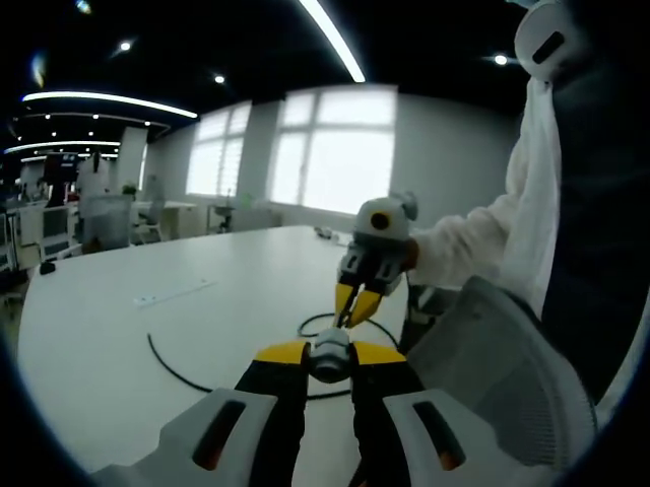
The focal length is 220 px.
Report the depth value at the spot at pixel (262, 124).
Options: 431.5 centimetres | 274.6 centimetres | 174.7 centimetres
274.6 centimetres
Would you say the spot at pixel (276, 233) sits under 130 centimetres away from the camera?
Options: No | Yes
No
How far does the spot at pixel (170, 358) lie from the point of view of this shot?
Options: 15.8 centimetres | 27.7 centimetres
27.7 centimetres
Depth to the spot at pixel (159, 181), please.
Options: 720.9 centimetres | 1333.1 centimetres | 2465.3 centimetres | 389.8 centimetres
389.8 centimetres
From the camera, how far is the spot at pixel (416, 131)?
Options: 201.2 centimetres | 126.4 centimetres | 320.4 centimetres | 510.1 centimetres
201.2 centimetres
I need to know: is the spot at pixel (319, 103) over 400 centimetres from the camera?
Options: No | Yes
No
